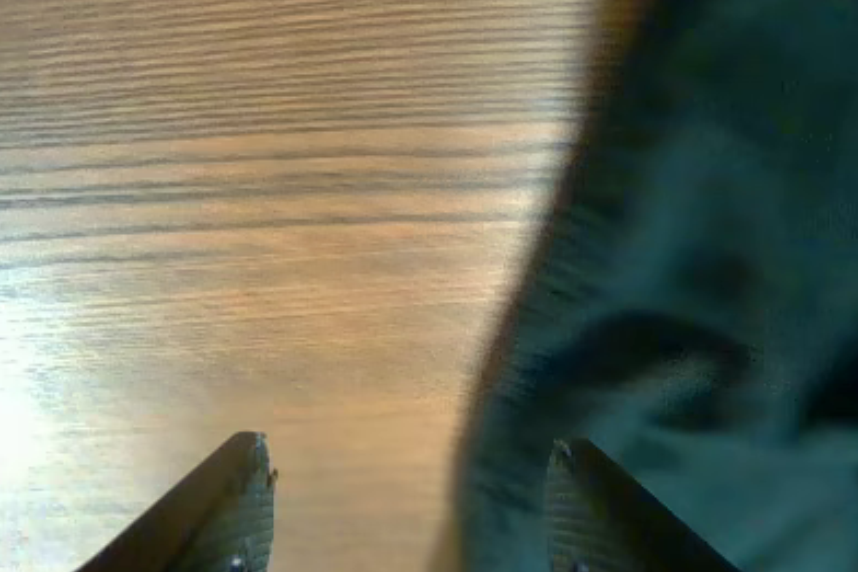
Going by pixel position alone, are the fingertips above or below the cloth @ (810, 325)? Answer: In the image, the fingertips are below the cloth @ (810, 325).
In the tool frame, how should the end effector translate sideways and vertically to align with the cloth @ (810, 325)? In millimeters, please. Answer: You'd move 108mm to the right and 36mm down.
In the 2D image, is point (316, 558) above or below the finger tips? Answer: Point (316, 558) appears below the finger tips in the 2D image.
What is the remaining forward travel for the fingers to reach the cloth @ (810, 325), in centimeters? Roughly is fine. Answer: 9cm from the fingertips.
